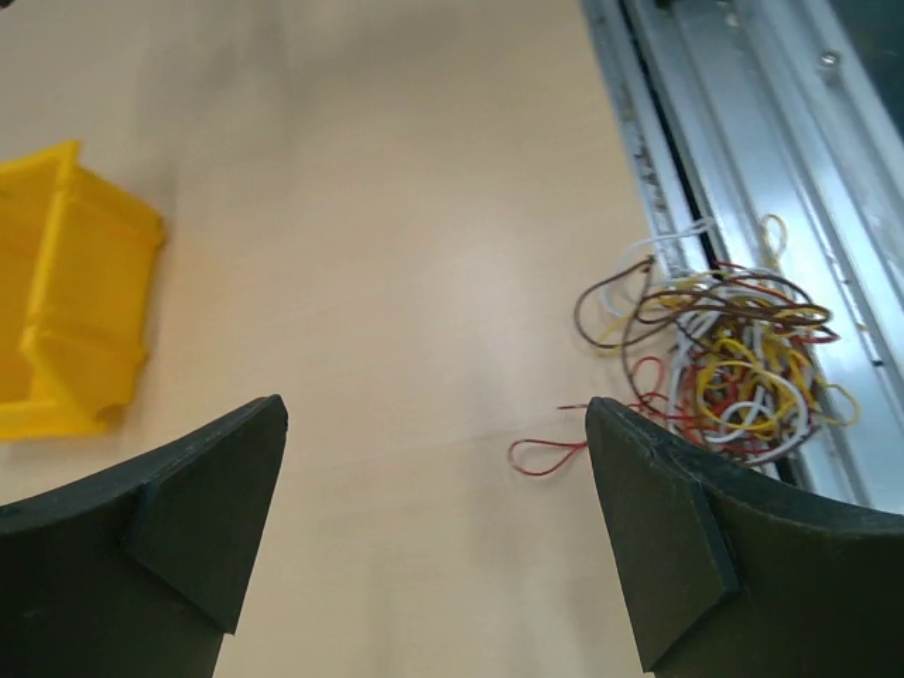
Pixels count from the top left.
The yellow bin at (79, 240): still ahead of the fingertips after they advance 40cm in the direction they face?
No
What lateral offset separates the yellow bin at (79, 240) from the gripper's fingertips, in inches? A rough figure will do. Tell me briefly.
Taken left-right from the claw, the yellow bin at (79, 240) is located 9in left.
